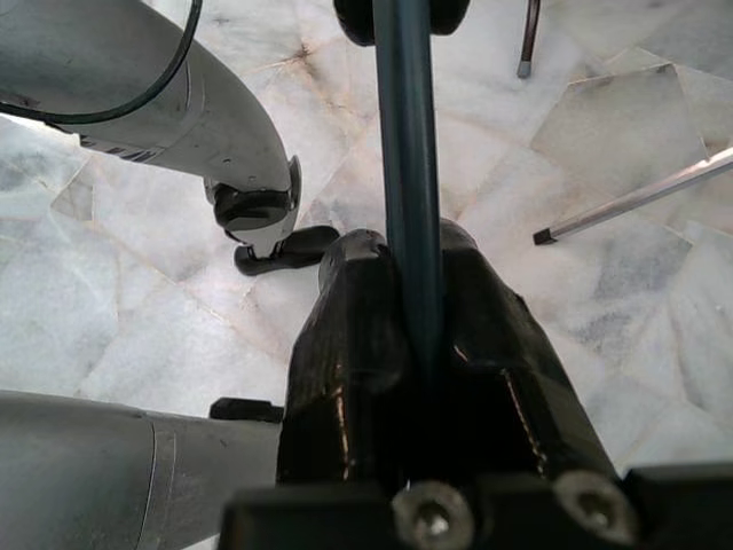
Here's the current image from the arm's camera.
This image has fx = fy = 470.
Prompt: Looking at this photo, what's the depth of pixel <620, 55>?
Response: It's roughly 919 mm from the lens.

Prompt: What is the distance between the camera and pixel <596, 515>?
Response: I'd say 58 mm.

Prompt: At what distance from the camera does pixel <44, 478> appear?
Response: Looks like 203 mm.

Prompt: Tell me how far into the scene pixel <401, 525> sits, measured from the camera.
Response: 55 mm, roughly.

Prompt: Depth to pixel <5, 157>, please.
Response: Close to 973 mm.

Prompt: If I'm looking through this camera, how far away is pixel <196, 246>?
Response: 870 mm.

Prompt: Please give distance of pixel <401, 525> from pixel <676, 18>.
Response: Close to 1211 mm.

